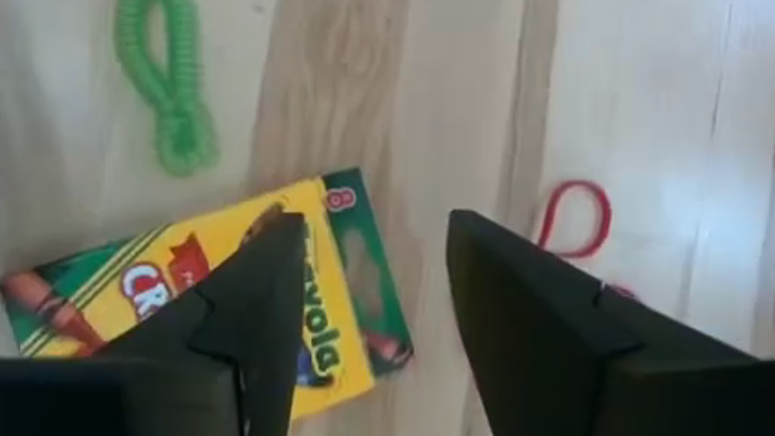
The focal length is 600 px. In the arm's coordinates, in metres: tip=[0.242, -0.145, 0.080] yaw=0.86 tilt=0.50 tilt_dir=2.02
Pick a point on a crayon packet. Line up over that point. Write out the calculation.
Crayon packet: pixel (226, 235)
Where the gripper would land: (303, 219)
Error right in the image ≈ -0.025 m
Error up in the image ≈ -0.005 m
Image right, in the arm's axes = (cos(yaw), sin(yaw)) = (cos(0.86), sin(0.86)) = (0.652, 0.758)
Image up, in the arm's axes = (-sin(yaw), cos(yaw)) = (-0.758, 0.652)
Move = error right · image right + error up · image up = -0.025 · (0.652, 0.758) + (-0.005) · (-0.758, 0.652) = (-0.013, -0.022) m
Goal = tip + move = (0.242, -0.145) + (-0.013, -0.022) = (0.229, -0.167) m
Distance to move = √((-0.013)² + (-0.022)²) = 0.026 m
Lined up before the move (within 0.02 m)? 0.026 ≥ 0.02, so no
